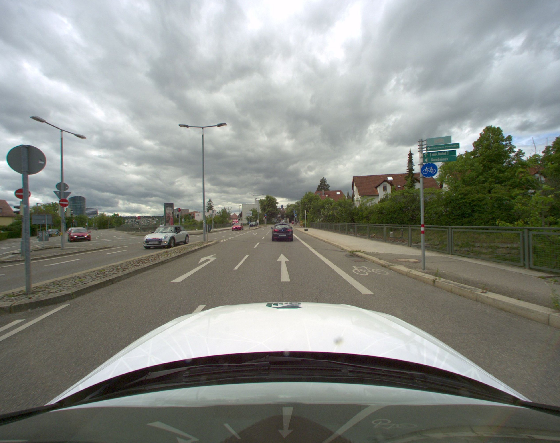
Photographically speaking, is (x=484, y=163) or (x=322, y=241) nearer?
(x=322, y=241)

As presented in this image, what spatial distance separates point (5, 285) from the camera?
580 centimetres

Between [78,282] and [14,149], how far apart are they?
9.79 feet

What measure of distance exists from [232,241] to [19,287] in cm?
1210

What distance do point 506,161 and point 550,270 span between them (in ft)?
108

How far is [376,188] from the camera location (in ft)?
150

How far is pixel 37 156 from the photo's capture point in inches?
175

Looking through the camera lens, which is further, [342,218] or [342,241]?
[342,218]

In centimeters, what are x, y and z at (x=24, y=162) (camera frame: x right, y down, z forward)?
(-517, -117, 438)

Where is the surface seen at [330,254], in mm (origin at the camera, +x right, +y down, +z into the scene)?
(2301, 1505, 9883)

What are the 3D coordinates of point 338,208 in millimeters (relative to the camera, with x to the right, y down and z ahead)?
(10865, -2405, 39826)

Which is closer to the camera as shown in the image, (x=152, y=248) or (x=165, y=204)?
(x=152, y=248)

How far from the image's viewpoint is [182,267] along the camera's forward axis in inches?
292

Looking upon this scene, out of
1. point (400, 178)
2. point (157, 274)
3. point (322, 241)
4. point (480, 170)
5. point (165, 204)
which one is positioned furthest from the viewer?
point (400, 178)

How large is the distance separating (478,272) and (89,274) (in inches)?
403

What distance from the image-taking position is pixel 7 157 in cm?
427

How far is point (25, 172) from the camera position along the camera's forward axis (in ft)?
14.4

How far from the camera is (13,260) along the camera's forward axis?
9826mm

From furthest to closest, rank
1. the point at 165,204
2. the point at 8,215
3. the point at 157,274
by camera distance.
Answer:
the point at 8,215 > the point at 165,204 > the point at 157,274

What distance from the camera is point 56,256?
11259mm

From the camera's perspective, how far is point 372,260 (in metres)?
8.27

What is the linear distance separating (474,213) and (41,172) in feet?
121

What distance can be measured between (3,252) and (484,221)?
1809 inches
